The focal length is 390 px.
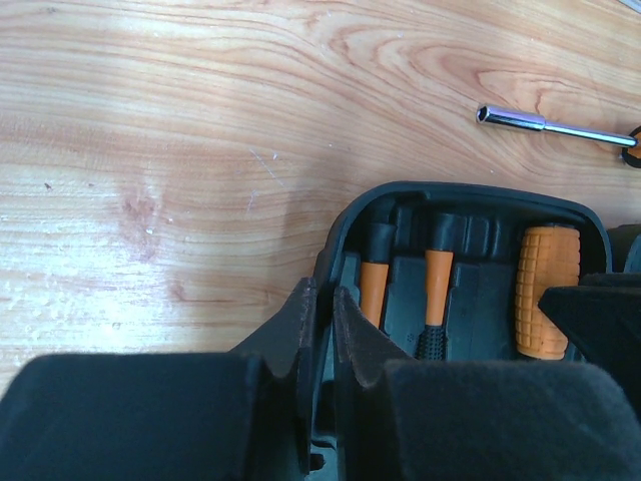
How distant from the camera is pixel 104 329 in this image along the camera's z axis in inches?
5.93

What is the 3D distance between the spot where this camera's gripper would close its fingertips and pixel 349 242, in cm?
2.2

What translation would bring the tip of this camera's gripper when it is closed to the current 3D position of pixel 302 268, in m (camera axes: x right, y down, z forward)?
(-0.010, -0.008, 0.024)

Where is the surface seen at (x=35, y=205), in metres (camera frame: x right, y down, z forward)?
(-0.106, -0.014, 0.141)

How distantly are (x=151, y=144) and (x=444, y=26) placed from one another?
14.6 centimetres

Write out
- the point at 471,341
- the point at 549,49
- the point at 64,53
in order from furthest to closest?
the point at 549,49
the point at 471,341
the point at 64,53

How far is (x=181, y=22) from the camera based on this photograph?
0.152m

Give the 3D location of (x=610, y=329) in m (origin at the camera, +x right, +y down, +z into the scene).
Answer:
(0.106, 0.032, 0.144)

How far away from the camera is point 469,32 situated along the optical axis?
0.629 feet

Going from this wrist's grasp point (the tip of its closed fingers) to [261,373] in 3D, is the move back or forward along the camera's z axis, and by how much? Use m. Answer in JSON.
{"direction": "back", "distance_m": 0.115}

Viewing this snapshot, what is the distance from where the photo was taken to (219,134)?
0.522 feet

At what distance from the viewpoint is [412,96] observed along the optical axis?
184 mm

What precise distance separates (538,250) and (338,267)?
3.99 inches

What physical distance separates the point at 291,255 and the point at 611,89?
20.8 centimetres

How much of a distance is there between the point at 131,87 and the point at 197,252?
68 millimetres

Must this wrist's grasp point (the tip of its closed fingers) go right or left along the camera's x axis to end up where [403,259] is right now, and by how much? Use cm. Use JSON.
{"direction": "right", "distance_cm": 3.2}

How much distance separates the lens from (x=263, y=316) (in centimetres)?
16.9

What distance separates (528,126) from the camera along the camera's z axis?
0.647 feet

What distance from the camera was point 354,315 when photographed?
0.355 ft

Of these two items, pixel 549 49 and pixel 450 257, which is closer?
pixel 450 257

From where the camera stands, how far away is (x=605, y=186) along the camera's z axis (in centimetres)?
22.5

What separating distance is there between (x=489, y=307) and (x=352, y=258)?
0.243 ft

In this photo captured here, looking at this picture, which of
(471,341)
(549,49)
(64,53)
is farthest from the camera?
(549,49)

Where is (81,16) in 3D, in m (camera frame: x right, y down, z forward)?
(-0.090, -0.083, 0.142)

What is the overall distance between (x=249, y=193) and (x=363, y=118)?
0.062m

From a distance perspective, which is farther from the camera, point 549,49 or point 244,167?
point 549,49

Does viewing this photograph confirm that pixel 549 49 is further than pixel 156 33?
Yes
